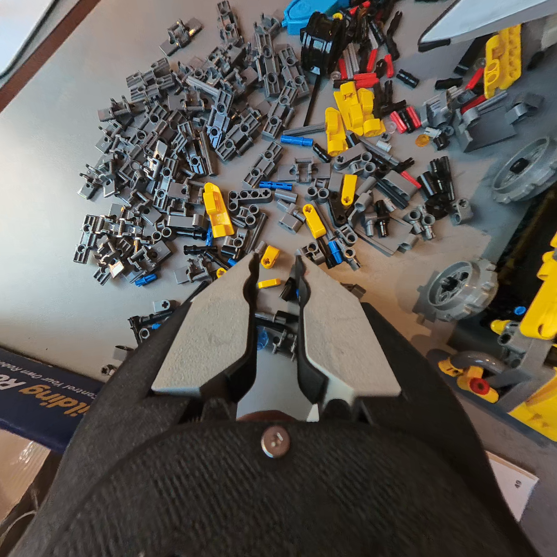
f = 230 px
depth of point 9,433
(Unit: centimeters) About 11.8 centimeters
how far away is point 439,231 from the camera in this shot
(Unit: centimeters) About 15.7 centimeters
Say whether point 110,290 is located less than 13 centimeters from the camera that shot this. No
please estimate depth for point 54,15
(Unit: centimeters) About 21.6 centimeters
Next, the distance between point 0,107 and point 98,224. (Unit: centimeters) About 16.6 centimeters
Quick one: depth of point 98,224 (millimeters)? About 179 millimeters
